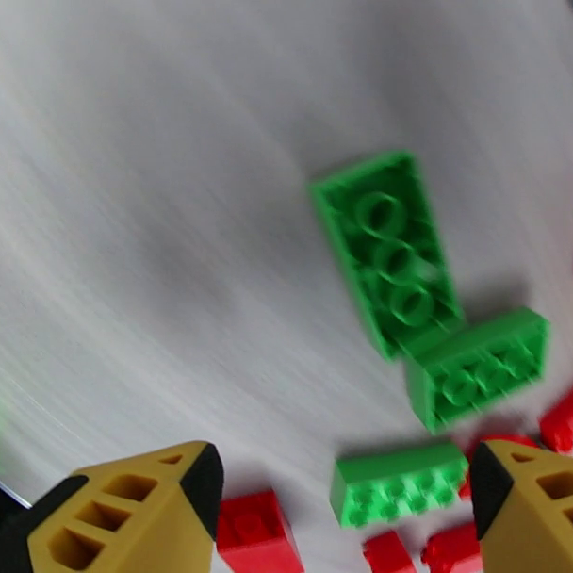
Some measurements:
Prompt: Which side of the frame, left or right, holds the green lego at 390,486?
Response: Right.

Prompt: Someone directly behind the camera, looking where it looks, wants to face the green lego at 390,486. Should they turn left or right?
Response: Right.

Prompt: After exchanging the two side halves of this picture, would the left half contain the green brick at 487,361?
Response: Yes.

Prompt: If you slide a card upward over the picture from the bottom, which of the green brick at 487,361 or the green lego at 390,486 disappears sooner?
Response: The green lego.

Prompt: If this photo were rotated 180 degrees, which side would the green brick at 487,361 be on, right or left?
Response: Left.

